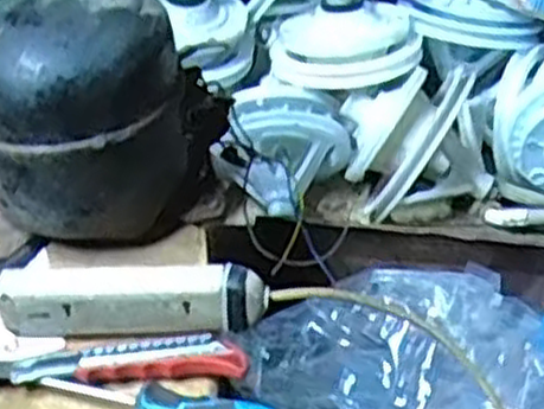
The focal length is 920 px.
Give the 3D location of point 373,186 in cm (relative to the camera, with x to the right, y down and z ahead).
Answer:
(10.4, -1.8, 94.3)

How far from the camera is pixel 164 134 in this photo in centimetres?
64.9

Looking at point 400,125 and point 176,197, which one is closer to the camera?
point 176,197

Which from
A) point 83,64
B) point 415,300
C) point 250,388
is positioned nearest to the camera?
point 83,64

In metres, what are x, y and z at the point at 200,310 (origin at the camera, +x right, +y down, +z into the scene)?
(-0.047, 0.070, 0.608)

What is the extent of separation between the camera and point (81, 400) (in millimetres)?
590

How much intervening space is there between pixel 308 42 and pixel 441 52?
0.133 meters

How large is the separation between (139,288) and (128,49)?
0.511 ft

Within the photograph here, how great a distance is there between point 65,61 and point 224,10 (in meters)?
0.368

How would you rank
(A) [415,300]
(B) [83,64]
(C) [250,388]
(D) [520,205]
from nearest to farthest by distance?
(B) [83,64] → (C) [250,388] → (A) [415,300] → (D) [520,205]

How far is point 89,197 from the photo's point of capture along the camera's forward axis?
63.3 centimetres

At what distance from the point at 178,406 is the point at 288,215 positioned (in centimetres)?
35.4

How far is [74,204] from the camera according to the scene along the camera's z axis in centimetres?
63.8

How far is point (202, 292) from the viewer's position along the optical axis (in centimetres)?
60.6

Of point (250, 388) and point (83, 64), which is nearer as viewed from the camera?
point (83, 64)

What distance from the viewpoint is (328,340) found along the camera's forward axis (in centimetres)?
73.8

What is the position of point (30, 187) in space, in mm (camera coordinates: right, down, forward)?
(-165, -11, 631)

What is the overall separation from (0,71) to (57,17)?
0.052 metres

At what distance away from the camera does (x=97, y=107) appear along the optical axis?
0.597m

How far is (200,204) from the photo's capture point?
0.700m

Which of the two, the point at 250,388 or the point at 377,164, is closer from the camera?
the point at 250,388

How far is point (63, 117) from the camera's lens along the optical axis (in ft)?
1.955

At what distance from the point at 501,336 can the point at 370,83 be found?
0.269 metres
